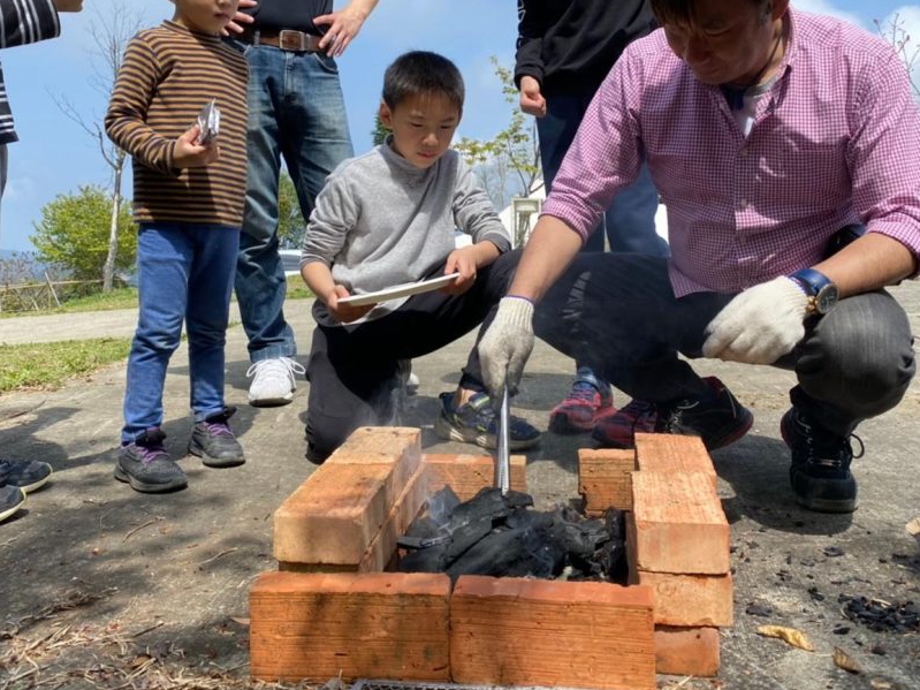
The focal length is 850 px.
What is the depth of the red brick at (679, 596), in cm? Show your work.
Opposite edges: (637, 584), (732, 586)
True size ~ 14.7 cm
Size in the image = sqrt((732 - 637)**2 + (586 - 584)**2) = 95 px
Depth = focal length * true size / size in the image = 850 * 14.7 / 95 = 131.5 cm
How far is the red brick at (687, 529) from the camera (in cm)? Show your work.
Opposite edges: (680, 472), (680, 574)
True size ~ 15.6 cm
Size in the image = 574 - 472 = 102 px
Depth = focal length * true size / size in the image = 850 * 15.6 / 102 = 130.0 cm
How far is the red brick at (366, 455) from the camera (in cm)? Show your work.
Opposite edges: (316, 470), (419, 430)
True size ~ 23.7 cm
Size in the image = sqrt((419 - 316)**2 + (470 - 430)**2) = 110 px
Depth = focal length * true size / size in the image = 850 * 23.7 / 110 = 183.1 cm
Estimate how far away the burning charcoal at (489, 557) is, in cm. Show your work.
Opposite edges: (455, 579), (518, 529)
True size ~ 14.7 cm
Size in the image = sqrt((518 - 455)**2 + (579 - 529)**2) = 80 px
Depth = focal length * true size / size in the image = 850 * 14.7 / 80 = 156.2 cm
